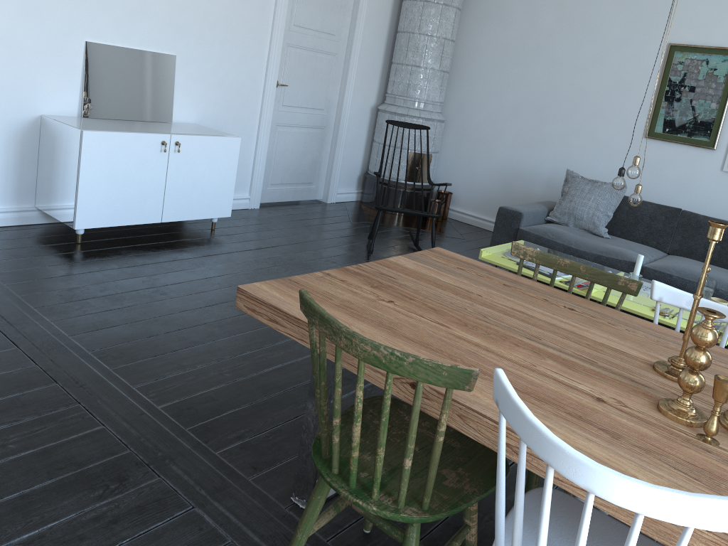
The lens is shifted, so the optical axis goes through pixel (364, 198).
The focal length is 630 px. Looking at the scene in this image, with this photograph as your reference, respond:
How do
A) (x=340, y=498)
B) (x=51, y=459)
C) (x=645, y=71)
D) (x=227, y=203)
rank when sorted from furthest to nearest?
(x=645, y=71) → (x=227, y=203) → (x=51, y=459) → (x=340, y=498)

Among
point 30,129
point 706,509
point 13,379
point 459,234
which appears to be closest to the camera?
point 706,509

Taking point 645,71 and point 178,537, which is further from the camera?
point 645,71

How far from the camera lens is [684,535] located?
91cm

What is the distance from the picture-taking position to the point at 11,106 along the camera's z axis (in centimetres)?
390

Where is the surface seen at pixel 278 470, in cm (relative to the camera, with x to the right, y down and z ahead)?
(-29, 91, 209)

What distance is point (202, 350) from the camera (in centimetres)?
283

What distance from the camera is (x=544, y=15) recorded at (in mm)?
6002

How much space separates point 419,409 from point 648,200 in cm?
488

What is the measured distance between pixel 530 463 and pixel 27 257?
3289mm

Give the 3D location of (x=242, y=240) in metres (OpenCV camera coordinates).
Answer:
(-0.90, 0.31, 4.61)

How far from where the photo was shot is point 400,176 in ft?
21.0

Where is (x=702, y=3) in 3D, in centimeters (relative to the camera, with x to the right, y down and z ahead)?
(279, -160, 516)

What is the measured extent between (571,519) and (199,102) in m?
4.24

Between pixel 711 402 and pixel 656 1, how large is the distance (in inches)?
188

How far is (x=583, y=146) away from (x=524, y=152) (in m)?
0.59

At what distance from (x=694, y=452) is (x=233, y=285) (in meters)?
2.84

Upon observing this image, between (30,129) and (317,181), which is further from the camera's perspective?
(317,181)

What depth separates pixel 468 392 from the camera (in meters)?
1.31

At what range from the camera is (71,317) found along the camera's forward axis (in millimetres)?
2929

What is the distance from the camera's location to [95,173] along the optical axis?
12.6 ft

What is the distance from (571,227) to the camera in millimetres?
5194

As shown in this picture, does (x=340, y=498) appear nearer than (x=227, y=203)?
Yes
